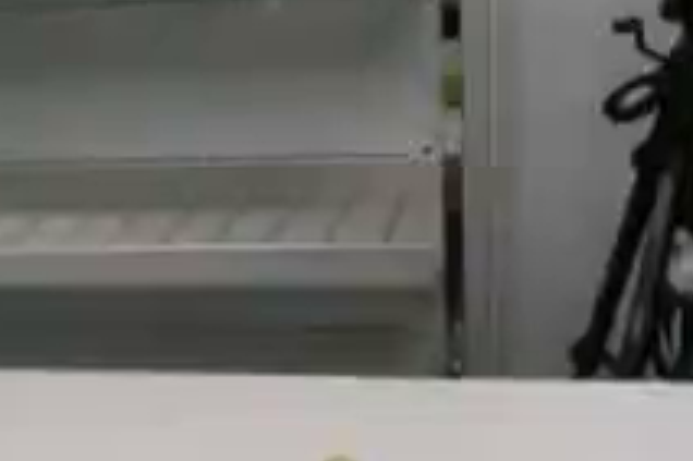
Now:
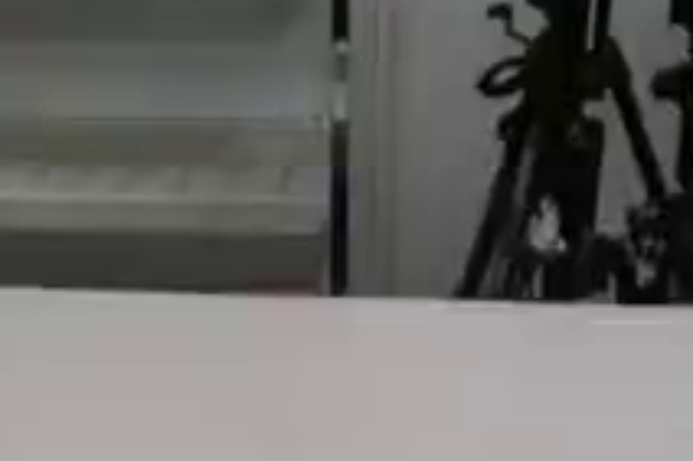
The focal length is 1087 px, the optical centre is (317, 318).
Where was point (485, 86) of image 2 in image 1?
[613, 109]
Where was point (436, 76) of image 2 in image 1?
[555, 101]
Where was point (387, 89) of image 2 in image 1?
[502, 118]
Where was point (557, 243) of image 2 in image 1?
out of view
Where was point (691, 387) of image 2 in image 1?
out of view
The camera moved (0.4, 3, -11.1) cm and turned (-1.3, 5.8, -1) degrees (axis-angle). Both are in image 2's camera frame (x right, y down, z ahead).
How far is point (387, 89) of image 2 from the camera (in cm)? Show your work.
Match in image 1: (502, 118)
Lens distortion: small
Without the rotation = (502, 118) rotated by (1.3, -5.8, 1) degrees = (395, 97)
Parallax in x = 395 - 387 = 8 px, too small to triangulate
Estimated depth ≈ 152.4 cm
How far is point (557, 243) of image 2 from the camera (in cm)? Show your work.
Match in image 1: out of view, so can't triangulate
Estimated depth ≈ 115.1 cm
